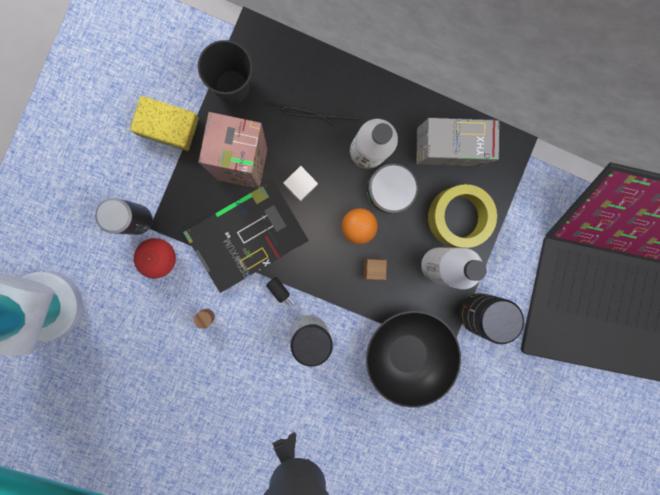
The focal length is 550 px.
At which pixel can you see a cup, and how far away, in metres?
[226, 70], 0.947 metres

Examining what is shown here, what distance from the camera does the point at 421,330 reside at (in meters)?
0.977

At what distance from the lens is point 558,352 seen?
99.4 cm

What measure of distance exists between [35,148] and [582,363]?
1.030 m

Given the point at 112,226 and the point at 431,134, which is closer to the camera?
the point at 112,226

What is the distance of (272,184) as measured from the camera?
0.951 metres

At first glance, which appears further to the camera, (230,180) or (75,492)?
(230,180)

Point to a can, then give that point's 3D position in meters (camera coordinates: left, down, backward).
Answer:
(392,188), at (-0.107, -0.101, -0.944)

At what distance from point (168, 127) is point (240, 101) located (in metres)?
0.133

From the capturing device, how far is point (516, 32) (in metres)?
1.139

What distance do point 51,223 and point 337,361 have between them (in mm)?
545

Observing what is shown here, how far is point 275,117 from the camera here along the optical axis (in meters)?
0.964

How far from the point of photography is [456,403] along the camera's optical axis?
0.993 metres

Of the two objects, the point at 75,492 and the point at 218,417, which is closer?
the point at 75,492

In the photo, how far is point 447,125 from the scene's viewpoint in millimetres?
904

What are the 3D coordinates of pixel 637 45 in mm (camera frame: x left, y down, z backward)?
(-566, -372, -1016)

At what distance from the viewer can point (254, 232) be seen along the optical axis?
949 millimetres

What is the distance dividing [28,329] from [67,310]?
11.3 centimetres

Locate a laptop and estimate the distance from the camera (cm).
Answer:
(601, 279), 99.8 cm

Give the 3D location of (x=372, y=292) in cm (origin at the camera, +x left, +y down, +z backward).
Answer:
(-7.5, 8.0, -97.8)
